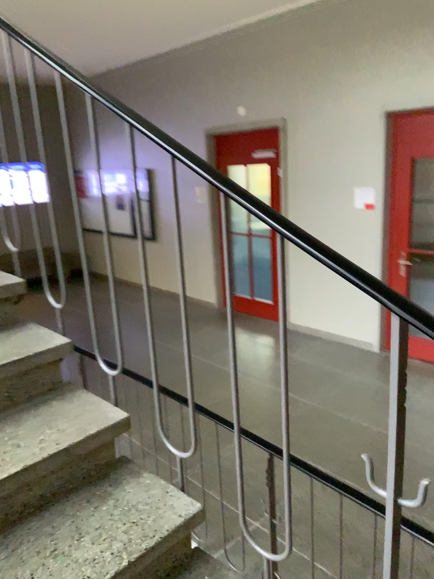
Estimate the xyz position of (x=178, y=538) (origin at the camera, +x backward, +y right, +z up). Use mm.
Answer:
(-1204, -93, -636)

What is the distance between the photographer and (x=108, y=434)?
1.36 metres

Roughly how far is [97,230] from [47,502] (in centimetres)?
74

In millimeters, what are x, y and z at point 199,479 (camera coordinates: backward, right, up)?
(-2527, -90, -1027)

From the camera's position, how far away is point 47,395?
1536 millimetres

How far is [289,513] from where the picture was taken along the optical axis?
8.12 ft

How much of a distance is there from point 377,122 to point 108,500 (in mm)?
4360

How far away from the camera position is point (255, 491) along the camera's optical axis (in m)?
3.05

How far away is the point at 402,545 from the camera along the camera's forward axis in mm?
1733

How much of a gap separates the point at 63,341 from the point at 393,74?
4.12 meters

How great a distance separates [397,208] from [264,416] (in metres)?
2.42

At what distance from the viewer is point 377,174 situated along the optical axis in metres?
4.74

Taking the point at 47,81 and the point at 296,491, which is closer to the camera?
the point at 47,81

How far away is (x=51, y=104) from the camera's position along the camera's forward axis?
1.43 m

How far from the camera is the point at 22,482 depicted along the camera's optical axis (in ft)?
4.00

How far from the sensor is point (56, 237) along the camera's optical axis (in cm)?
160

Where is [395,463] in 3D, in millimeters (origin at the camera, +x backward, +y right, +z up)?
(-915, 340, -342)

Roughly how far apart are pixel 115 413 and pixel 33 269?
28.0 inches

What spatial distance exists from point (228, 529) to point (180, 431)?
0.58 meters
